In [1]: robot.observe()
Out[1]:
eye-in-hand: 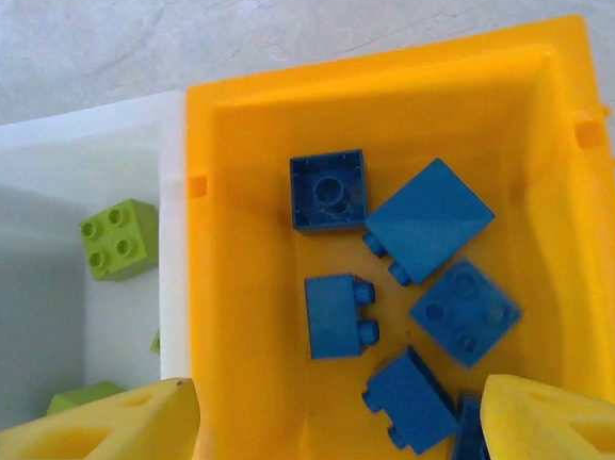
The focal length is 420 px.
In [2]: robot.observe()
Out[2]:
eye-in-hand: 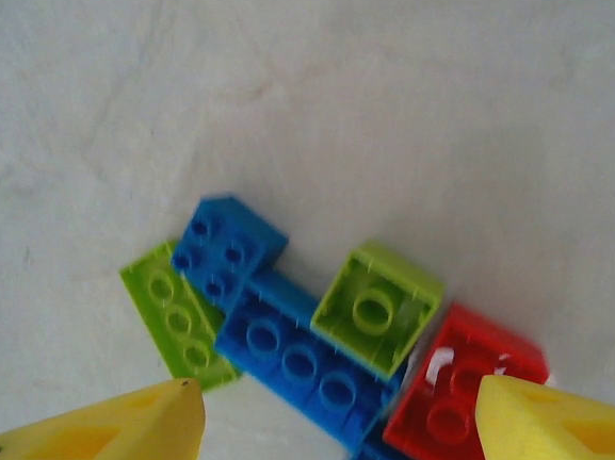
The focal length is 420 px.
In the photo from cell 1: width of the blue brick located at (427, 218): 3.9 cm
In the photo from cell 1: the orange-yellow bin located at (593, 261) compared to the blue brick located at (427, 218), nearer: the orange-yellow bin
